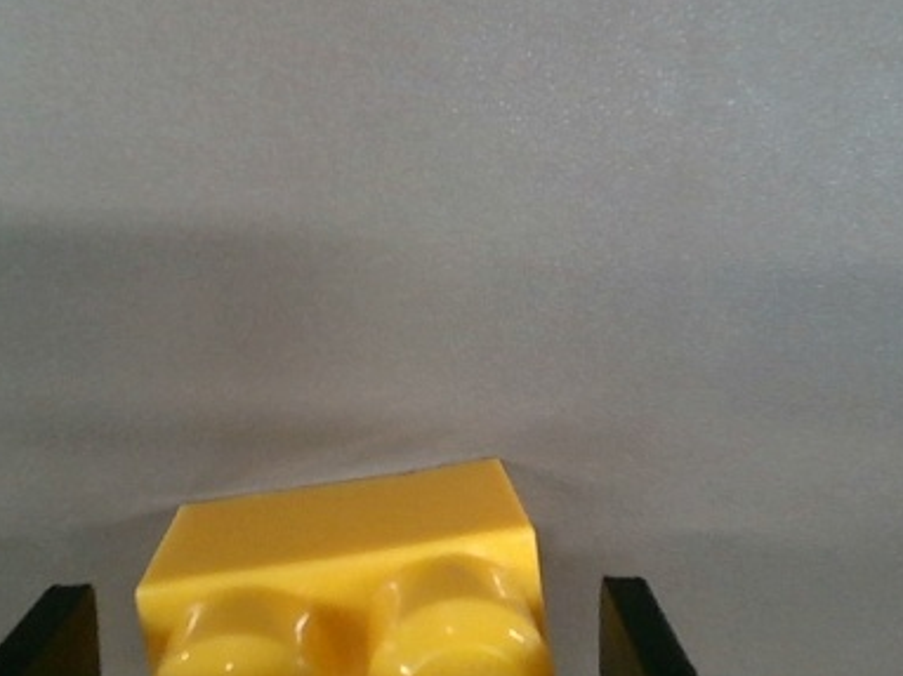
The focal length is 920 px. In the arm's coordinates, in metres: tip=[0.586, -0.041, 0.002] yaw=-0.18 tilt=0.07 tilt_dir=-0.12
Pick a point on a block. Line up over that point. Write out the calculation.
Block: at (345, 627)
Where the gripper would land: (353, 604)
Error right in the image: about -0.001 m
Error up in the image: about 0.008 m, after correcting for the viewing angle (in raw pixels, the point is below the landing spot)
Image right, in the arm's axes = (cos(yaw), sin(yaw)) = (cos(-0.18), sin(-0.18)) = (0.984, -0.179)
Image up, in the arm's axes = (-sin(yaw), cos(yaw)) = (0.179, 0.984)
Move = error right * image right + error up * image up = -0.001 * (0.984, -0.179) + 0.008 * (0.179, 0.984) = (0.000, 0.008) m
Target = tip + move = (0.586, -0.041) + (0.000, 0.008) = (0.586, -0.033) m
Length of the move = sqrt(0.000^2 + 0.008^2) = 0.008 m
Lined up before the move (within 0.02 m)? 0.008 < 0.02, so yes
